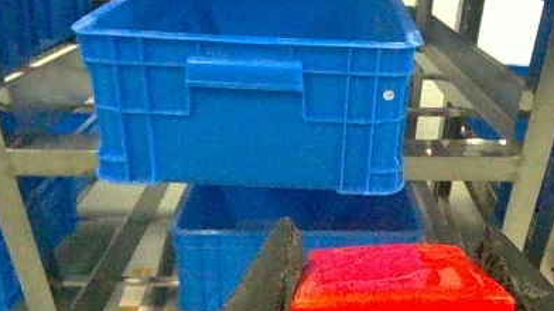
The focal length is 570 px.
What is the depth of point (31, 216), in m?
0.74
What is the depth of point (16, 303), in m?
0.98
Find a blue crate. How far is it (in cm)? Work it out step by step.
Location: (222, 51)
Edges: (87, 65), (408, 81)
Apparent size = √((408 - 87)² + (81 - 65)²) = 321 px
Real size ≈ 30.1 cm
Distance from the camera = focal length × real size / apparent size = 570 × 30.1 / 321 = 53.4 cm
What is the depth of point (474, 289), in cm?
8.0
